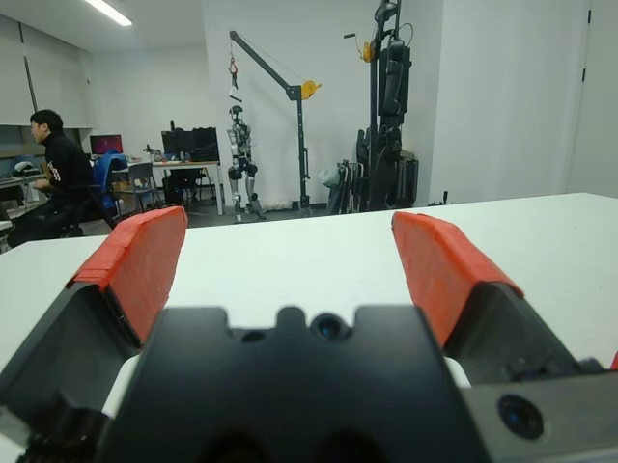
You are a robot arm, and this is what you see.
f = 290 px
(1) pixel column 204, row 156 or pixel column 257, row 72 nearer to camera
Tell me briefly.
Solution: Should be pixel column 257, row 72.
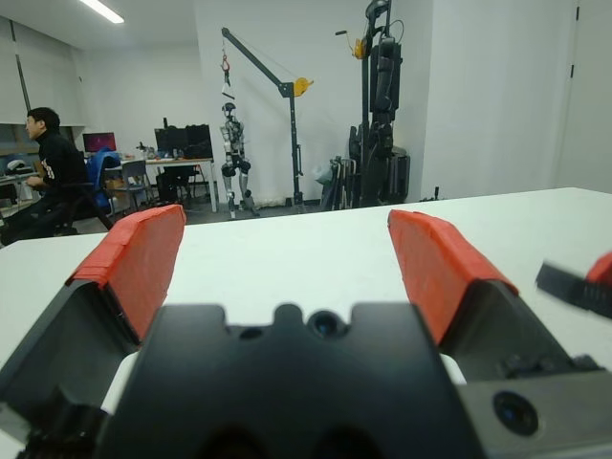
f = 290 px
(2) pixel column 237, row 87 or pixel column 475, row 108 nearer to camera
Tell me briefly.
Solution: Should be pixel column 475, row 108.
